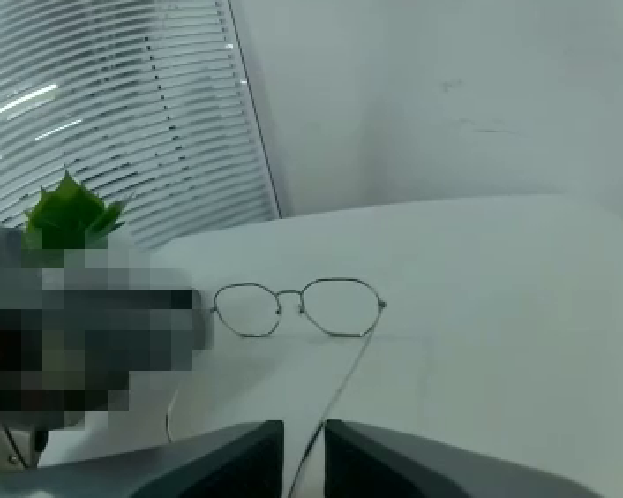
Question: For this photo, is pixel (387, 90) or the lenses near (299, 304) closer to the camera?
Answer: Going with the lenses near (299, 304).

